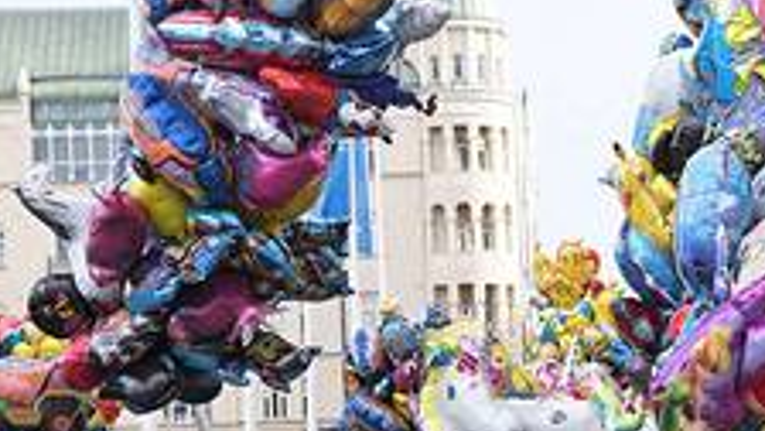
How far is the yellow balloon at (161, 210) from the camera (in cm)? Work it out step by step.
Opposite edges: (134, 173), (182, 238)
Physical size ≈ 30.2 cm
Apparent size = sqrt((182 - 134)^2 + (238 - 173)^2) = 81 px
Focal length ≈ 2320 px
Distance = focal length * physical size / apparent size = 2320 * 30.2 / 81 = 865.0 cm
